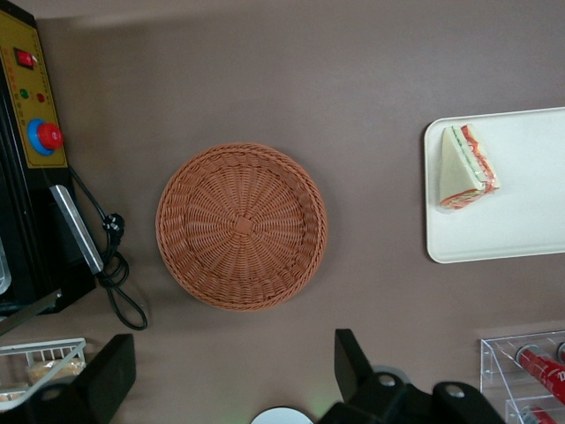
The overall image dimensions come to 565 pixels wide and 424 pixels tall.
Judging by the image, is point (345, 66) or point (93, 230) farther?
point (93, 230)

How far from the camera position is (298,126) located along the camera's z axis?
2.002 ft

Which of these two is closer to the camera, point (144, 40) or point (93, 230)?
point (144, 40)

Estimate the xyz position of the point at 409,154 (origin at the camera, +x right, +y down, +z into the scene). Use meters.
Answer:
(0.225, -0.113, 0.619)

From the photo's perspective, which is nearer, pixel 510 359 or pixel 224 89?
pixel 224 89

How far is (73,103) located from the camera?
60.5cm

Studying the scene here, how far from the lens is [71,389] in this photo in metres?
0.099

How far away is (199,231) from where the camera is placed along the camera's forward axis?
0.629m

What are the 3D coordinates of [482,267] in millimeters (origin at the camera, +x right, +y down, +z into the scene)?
(379, 97, 654)

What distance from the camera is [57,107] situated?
60.6 centimetres

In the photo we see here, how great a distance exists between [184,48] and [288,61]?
0.180 metres

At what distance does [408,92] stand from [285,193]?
28.1 cm

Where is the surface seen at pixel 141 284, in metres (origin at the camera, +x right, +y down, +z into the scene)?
(-0.277, 0.132, 0.660)

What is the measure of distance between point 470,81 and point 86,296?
81.9 centimetres

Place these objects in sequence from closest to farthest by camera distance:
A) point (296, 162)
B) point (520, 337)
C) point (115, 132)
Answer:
point (296, 162), point (115, 132), point (520, 337)

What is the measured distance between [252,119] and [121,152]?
0.245 m

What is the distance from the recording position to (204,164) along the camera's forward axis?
1.915ft

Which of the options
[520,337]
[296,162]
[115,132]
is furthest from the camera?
[520,337]

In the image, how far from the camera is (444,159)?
2.025 feet

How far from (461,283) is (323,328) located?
281mm

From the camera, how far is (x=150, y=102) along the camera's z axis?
1.983 feet

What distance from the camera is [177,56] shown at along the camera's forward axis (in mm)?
591

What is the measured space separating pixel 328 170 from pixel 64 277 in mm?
484
